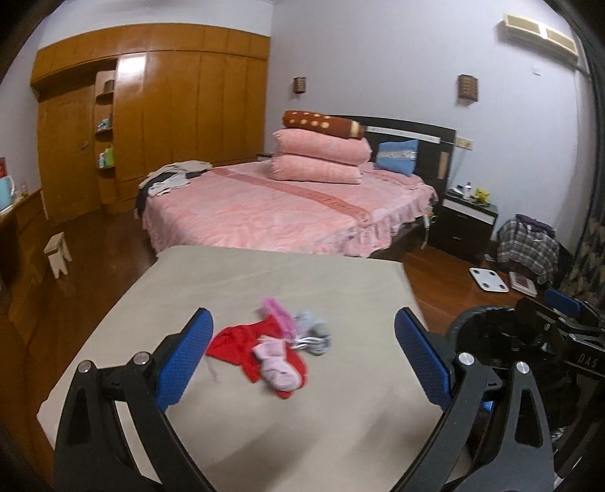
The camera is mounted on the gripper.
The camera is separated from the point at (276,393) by 243 mm.
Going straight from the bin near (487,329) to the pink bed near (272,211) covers 837 mm.
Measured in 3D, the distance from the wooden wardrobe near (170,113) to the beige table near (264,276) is 2994 mm.
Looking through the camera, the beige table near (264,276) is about 465 mm away.
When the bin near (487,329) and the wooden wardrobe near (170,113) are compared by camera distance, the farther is the wooden wardrobe.
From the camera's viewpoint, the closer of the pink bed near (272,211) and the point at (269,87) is the pink bed near (272,211).
